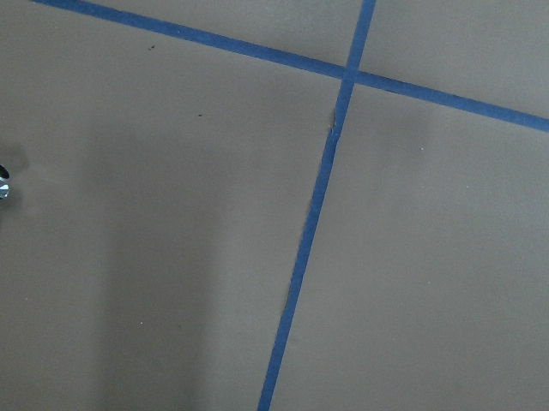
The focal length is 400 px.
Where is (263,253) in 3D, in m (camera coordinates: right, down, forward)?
(-0.010, 0.041, 0.335)

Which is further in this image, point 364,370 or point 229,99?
point 364,370

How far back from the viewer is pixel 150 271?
334 mm

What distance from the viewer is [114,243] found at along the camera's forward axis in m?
0.33

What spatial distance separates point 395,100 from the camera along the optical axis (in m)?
0.33

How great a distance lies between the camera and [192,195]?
330mm

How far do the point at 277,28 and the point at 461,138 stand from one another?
0.18 meters

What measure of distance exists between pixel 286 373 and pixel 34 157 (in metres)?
0.28

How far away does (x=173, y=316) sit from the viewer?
0.34 meters

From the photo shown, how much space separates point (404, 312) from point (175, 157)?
23.4 centimetres

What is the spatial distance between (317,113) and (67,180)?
0.21m

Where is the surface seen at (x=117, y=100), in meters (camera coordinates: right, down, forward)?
(-0.128, -0.084, 0.322)

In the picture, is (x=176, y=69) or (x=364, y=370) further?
(x=364, y=370)

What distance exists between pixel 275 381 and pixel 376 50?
0.960 feet

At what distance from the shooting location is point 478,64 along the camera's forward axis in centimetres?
32.5

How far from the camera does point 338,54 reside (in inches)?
12.70

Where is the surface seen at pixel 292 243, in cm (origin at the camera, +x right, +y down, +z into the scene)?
(1.4, 3.3, 33.5)

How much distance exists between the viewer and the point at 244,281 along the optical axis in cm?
33.7

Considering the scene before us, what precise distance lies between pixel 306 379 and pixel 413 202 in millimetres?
178

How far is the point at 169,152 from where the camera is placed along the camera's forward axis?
0.33m
